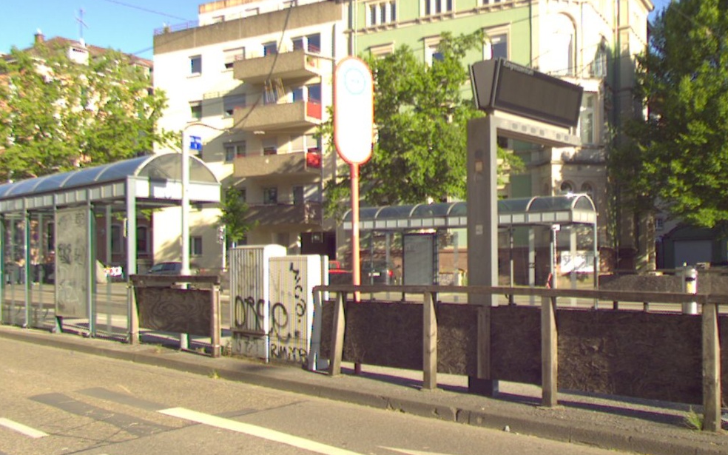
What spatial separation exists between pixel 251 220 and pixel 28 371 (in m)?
32.4

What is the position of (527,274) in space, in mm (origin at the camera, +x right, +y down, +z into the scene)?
(7919, 2232, 35033)

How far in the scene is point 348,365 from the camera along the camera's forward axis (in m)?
9.07

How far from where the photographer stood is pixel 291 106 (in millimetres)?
41368

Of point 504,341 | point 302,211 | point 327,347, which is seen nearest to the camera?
point 504,341

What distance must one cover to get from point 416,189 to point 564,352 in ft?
88.1

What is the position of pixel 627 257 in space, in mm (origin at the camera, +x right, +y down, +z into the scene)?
(14289, 1570, 38768)

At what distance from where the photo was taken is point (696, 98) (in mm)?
28505

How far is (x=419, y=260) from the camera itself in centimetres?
2300

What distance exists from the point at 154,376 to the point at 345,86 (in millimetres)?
4287

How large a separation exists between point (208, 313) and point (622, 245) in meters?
33.1

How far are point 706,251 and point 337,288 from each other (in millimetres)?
45767

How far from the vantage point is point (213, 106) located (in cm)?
4663

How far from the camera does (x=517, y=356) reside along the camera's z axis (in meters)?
6.61

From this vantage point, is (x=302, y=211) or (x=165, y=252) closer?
(x=302, y=211)

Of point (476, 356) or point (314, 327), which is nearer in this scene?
point (476, 356)

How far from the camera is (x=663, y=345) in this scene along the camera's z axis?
18.4 feet

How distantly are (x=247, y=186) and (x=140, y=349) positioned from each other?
34.0 m

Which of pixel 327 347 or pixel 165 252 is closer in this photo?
pixel 327 347

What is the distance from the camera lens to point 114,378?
30.8ft

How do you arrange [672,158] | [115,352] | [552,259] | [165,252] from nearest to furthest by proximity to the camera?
[115,352]
[552,259]
[672,158]
[165,252]

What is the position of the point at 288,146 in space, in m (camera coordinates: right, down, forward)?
(-4.24, -4.52, 43.34)

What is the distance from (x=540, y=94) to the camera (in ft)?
25.0
